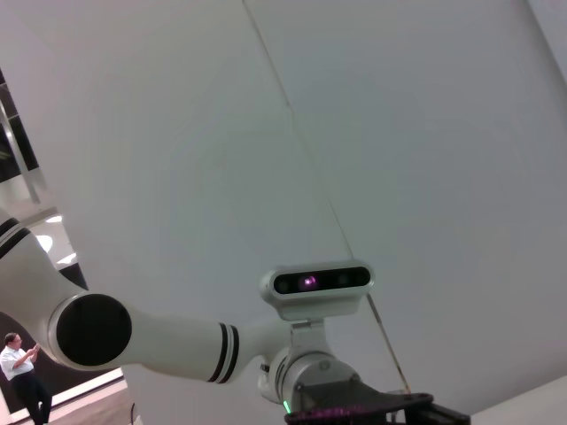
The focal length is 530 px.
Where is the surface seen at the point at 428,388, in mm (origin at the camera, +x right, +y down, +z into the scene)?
(213, 268, 829)

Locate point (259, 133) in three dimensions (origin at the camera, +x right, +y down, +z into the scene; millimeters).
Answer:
(-49, -130, 866)

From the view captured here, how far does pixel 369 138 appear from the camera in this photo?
2.834ft

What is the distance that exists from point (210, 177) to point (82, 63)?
10.95 inches

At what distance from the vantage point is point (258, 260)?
853mm

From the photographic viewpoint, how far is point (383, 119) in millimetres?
866

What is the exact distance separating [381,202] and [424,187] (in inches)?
2.88

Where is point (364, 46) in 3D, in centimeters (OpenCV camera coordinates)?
(12.1, -27.1, 87.3)

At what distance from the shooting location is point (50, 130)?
871 mm

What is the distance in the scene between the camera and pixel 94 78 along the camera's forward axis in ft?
2.869

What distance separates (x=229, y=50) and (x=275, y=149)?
0.584 ft

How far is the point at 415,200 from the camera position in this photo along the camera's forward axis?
2.808 ft

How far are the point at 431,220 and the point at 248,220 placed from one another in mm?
292

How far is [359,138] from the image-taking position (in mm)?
864

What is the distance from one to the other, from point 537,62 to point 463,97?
13.0 cm

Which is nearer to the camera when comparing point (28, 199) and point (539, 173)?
point (539, 173)

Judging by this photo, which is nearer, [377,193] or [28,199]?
[377,193]

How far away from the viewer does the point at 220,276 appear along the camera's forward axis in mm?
853

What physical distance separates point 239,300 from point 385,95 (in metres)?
0.405

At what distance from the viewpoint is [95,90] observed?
2.865 ft
